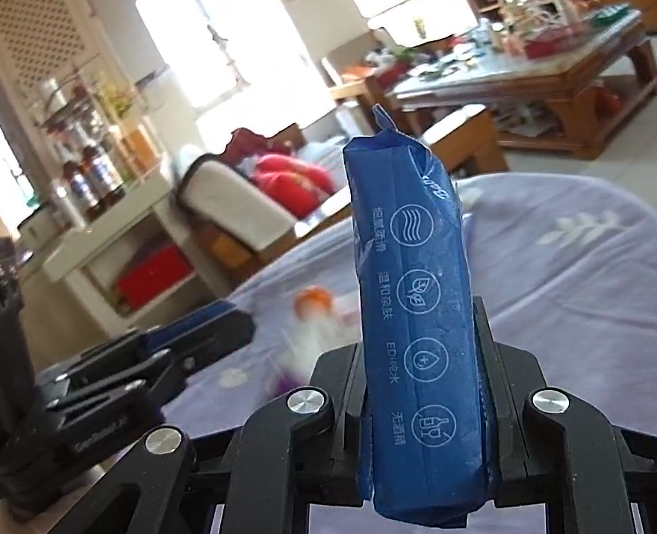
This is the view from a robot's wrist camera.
Let me know the depth of the spot at pixel (47, 116).

1.32 m

what depth is the spot at pixel (54, 117) at

1.34 m

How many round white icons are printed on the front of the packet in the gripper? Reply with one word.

Four

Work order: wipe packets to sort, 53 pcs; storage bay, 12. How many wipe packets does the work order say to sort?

The work order says to sort 53 pcs.

Give the depth of the spot at pixel (401, 13) relative to the camera.

3.63 m

Depth-wise, how much farther is the spot at pixel (526, 12) than the blue wet-wipe packet at pixel (422, 340)?

1.91 m

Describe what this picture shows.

A black gripper holds a blue packet with white icons above a table with a pale purple cloth, in a cluttered, sunlit room.

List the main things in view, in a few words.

Blue packet, black grippers, cloth-covered table, wooden furniture, bottles, windows.

